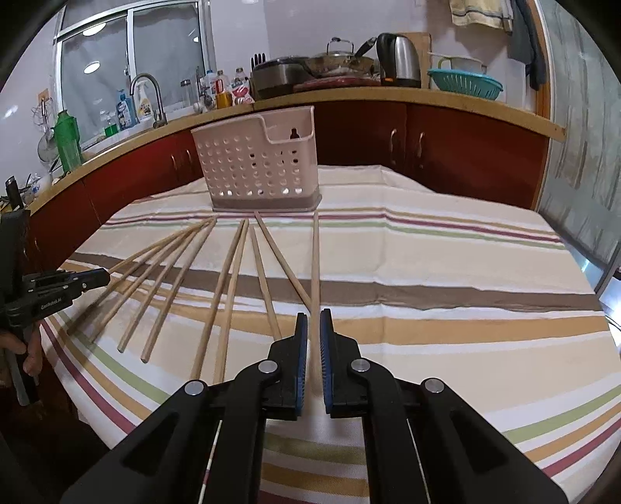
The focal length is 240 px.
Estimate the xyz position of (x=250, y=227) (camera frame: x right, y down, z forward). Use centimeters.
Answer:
(-8.4, -4.7, 31.5)

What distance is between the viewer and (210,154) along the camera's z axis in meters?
0.310

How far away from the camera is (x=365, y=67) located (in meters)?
0.735

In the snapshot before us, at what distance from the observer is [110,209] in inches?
24.77

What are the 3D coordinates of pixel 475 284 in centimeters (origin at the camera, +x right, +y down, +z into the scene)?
(15.9, 2.2, 19.2)

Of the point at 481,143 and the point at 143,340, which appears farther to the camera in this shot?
the point at 481,143

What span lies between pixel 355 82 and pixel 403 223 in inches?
30.88

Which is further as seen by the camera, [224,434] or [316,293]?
[316,293]

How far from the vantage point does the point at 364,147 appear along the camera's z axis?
65.2 cm

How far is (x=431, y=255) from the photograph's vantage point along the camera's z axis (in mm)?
232

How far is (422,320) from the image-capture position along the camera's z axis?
17.2 centimetres

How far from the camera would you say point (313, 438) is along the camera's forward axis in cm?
11.5

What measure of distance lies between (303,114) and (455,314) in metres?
0.310

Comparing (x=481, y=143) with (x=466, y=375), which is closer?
(x=466, y=375)

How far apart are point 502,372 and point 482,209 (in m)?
0.282

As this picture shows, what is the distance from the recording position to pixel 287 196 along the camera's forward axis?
325 millimetres

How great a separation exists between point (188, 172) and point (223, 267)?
0.785 meters
